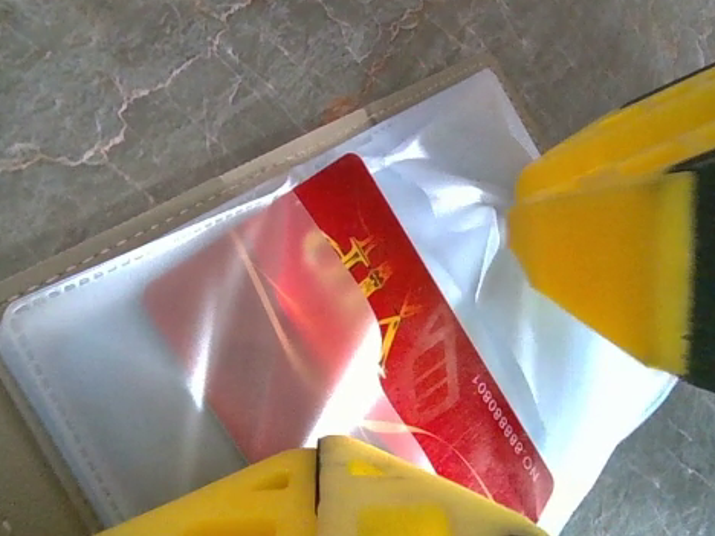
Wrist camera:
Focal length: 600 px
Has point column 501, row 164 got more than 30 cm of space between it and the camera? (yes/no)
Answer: no
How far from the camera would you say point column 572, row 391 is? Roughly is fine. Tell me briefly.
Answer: Roughly 14 cm.
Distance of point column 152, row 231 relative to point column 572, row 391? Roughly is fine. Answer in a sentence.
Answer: I'd say 10 cm.
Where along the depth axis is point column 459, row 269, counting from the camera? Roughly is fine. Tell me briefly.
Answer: 13 cm, roughly.
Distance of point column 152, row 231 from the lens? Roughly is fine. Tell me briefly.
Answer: Depth: 10 cm.
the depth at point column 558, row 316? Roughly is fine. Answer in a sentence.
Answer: It's about 15 cm away.
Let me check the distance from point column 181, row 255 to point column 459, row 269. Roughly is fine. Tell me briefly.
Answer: Somewhere around 6 cm.
